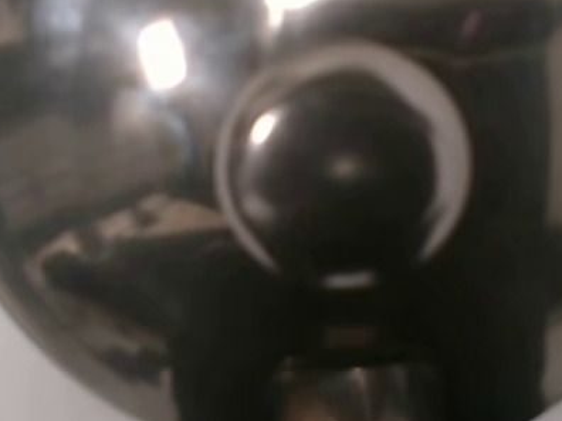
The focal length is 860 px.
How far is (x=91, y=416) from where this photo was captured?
232 millimetres

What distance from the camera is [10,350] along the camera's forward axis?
0.222 meters

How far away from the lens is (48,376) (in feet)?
0.744

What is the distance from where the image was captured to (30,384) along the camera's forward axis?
0.738ft
